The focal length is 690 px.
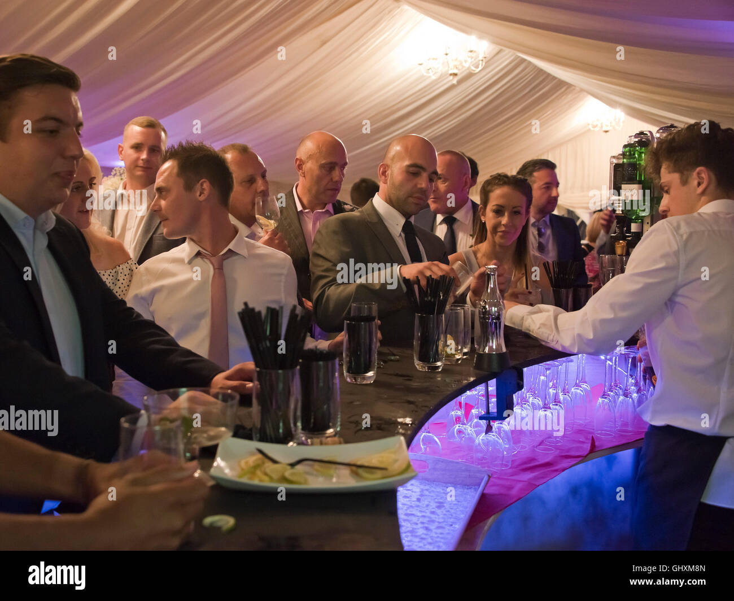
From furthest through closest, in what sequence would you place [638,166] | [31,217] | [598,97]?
[598,97] > [638,166] > [31,217]

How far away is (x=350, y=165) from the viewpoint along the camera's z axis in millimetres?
14445

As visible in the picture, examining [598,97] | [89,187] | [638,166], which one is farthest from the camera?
[598,97]

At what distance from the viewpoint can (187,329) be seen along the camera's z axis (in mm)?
2869

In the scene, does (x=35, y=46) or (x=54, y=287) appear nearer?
(x=54, y=287)

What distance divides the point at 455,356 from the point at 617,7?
3908 mm

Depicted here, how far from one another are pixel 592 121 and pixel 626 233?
39.0 feet

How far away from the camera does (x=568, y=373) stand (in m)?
3.27

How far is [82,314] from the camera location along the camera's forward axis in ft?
6.84

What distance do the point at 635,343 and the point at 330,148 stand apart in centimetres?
225

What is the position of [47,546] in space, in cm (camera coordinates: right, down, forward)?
(-51, 39, 111)

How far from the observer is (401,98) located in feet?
37.0

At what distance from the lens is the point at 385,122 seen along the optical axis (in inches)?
478

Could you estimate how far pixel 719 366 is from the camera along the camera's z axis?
2.38 metres

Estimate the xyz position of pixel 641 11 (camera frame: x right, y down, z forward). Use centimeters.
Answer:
(213, -224, 534)

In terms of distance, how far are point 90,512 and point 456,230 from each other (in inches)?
190

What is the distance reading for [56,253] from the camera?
207 centimetres

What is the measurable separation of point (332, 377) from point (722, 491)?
4.82 feet

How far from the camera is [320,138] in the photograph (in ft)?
14.9

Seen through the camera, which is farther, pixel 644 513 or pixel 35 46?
pixel 35 46

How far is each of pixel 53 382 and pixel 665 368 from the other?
78.3 inches

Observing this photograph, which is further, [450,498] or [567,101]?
[567,101]
